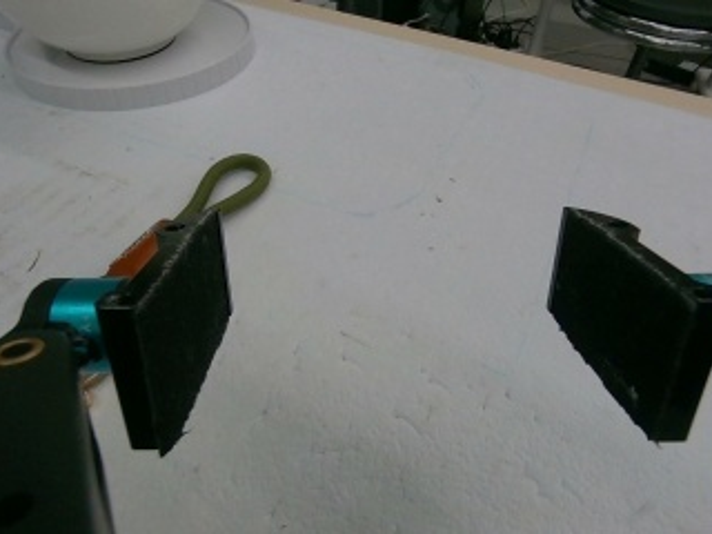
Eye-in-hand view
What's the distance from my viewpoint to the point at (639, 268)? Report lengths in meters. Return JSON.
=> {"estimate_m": 0.084}
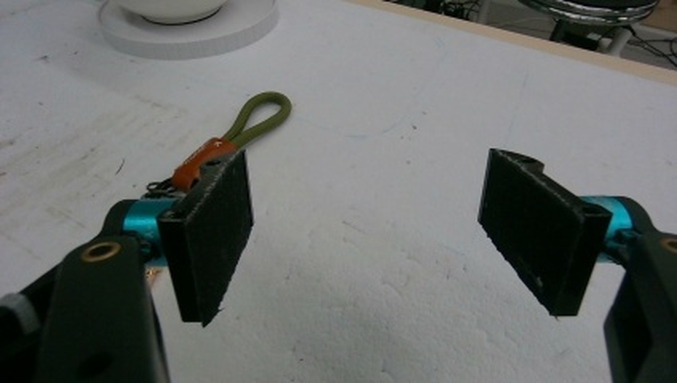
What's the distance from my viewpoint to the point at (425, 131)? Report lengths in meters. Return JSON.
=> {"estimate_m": 0.237}
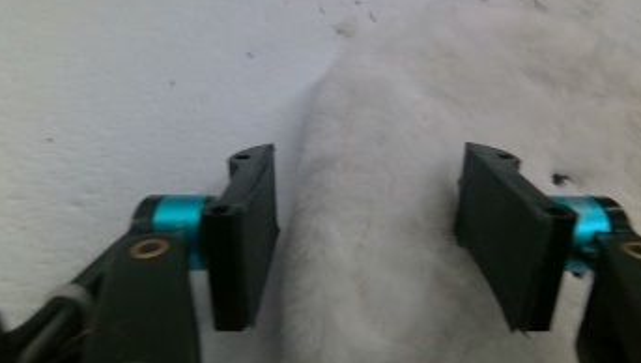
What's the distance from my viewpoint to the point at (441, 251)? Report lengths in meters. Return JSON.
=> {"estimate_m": 0.101}
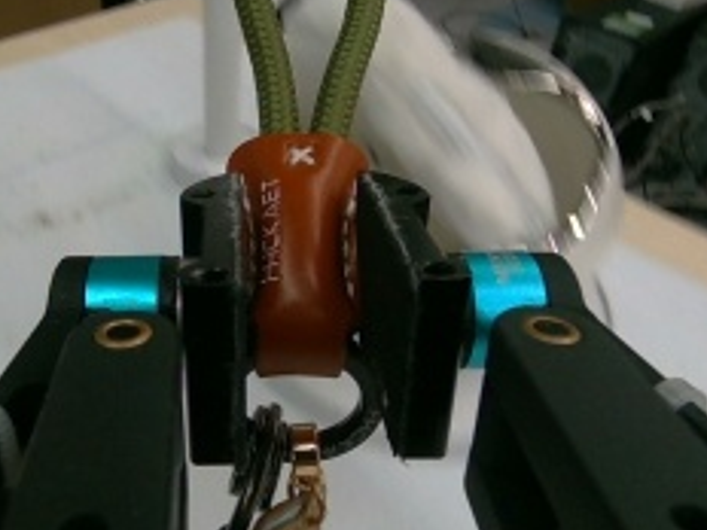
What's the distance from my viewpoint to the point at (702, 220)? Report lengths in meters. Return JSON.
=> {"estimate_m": 1.536}
